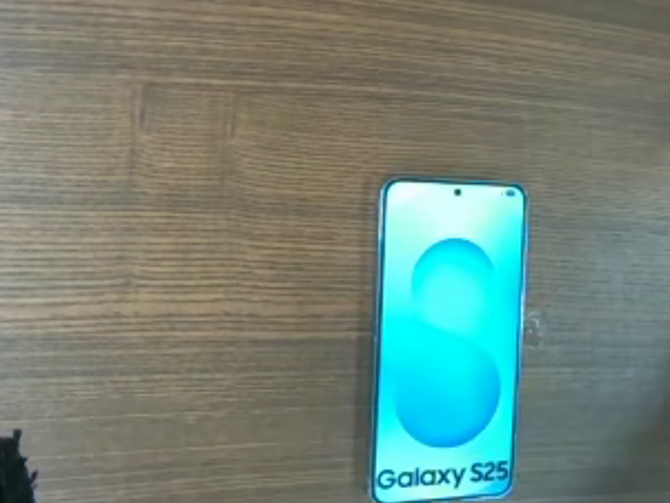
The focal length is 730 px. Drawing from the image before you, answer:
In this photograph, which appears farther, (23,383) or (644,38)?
(644,38)

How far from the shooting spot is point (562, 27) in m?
0.335

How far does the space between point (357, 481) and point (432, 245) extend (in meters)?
0.111

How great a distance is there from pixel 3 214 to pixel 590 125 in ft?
0.861

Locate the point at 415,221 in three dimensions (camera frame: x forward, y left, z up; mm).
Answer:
(315, -36, 13)

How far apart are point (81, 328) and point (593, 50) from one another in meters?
0.264

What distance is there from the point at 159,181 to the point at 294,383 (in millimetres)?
103

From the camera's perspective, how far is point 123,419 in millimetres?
299

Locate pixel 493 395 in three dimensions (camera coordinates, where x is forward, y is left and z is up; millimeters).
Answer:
(329, -73, -66)

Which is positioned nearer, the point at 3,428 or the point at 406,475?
the point at 3,428

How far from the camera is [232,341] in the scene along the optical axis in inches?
12.11

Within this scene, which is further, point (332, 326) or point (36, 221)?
point (332, 326)

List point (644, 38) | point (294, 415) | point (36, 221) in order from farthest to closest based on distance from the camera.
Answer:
point (644, 38) > point (294, 415) > point (36, 221)

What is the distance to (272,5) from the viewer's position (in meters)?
0.302

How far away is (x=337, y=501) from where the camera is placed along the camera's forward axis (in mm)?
324

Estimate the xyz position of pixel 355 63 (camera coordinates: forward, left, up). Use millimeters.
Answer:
(312, -9, 82)

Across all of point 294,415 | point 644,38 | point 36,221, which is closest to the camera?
point 36,221

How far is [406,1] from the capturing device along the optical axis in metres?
0.316

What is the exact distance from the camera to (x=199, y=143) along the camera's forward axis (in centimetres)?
29.9

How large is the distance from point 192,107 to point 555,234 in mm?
178

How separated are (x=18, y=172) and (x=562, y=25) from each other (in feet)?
0.813

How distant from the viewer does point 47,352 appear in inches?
11.43

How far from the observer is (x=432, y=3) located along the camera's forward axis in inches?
12.55
